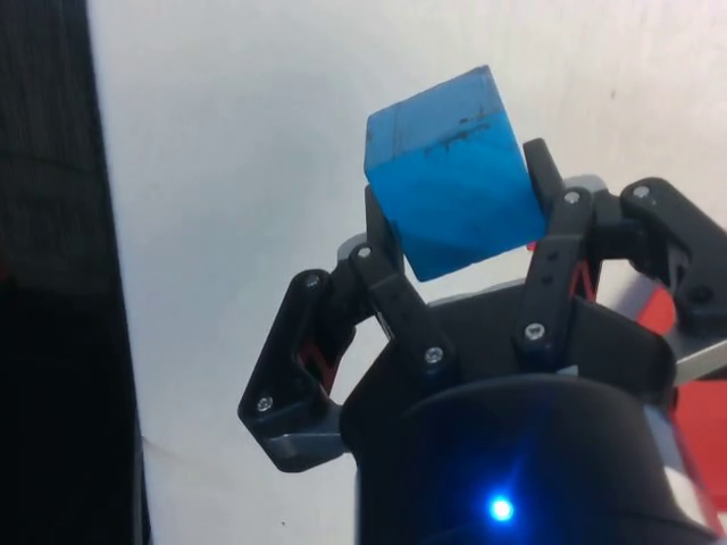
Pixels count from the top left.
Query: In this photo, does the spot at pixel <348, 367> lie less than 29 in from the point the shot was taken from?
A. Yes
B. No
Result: A. Yes
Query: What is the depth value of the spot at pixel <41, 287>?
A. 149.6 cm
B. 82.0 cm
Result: A. 149.6 cm
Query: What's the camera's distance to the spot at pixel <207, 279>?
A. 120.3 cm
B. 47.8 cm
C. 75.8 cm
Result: B. 47.8 cm
